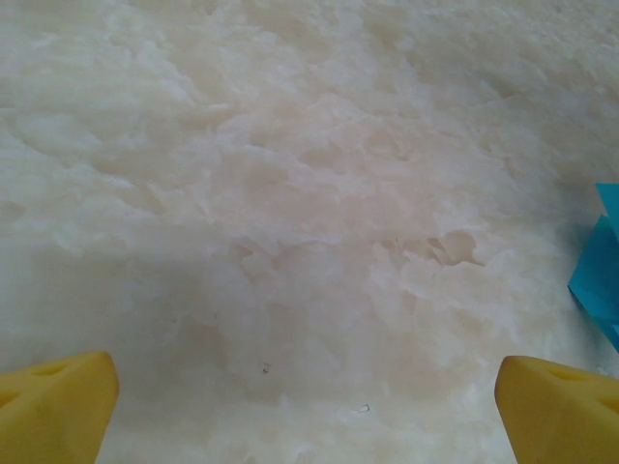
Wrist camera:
| measured depth of the point at 380,401 | 21 cm |
| measured depth of the point at 280,196 | 25 cm |
| measured depth of the point at 155,346 | 19 cm |
